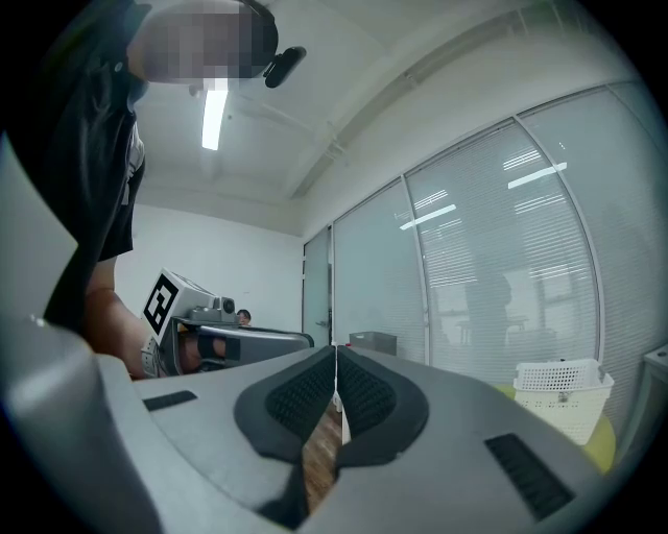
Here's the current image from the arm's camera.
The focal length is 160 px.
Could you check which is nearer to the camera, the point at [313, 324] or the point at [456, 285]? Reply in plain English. The point at [456, 285] is the nearer one.
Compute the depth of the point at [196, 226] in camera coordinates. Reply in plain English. 1.93 m from the camera.
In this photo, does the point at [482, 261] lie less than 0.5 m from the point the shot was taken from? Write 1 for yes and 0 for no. 0
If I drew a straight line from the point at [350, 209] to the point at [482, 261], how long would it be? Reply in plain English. About 1.45 m, straight-line.
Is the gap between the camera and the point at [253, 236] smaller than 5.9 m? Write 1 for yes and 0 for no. 1
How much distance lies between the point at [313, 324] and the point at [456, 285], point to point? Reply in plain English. approx 1.84 m
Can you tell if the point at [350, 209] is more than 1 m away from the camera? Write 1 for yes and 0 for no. 1
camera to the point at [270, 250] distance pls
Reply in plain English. 2.52 m, roughly.
